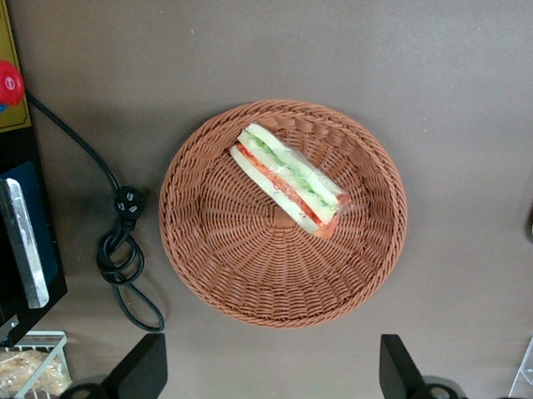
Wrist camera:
I'd like to know the width of the basket.
(A) 0.194m
(B) 0.130m
(C) 0.288m
Answer: C
From the camera, how far is the basket?
(A) 0.826m
(B) 0.487m
Answer: B
